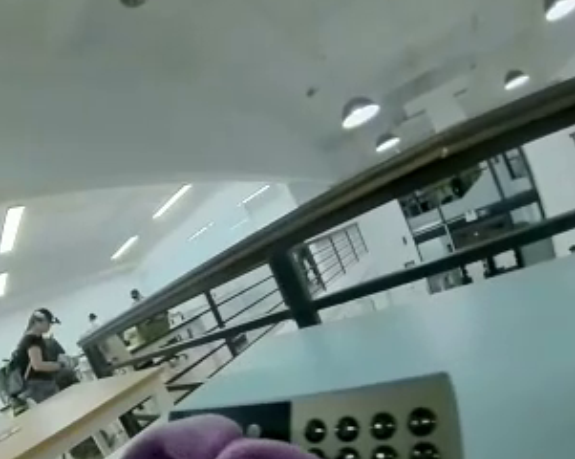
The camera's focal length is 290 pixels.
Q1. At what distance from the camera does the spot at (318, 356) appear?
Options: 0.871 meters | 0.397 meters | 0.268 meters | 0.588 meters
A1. 0.397 meters

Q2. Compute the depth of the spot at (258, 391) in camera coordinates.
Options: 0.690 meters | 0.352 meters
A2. 0.352 meters

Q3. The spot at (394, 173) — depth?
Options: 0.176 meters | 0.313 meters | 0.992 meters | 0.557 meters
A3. 0.557 meters

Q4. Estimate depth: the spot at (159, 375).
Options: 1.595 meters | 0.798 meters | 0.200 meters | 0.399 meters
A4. 0.798 meters

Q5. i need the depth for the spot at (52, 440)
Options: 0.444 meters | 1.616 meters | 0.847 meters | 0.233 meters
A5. 0.444 meters

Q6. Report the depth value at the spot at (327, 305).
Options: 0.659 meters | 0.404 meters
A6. 0.659 meters

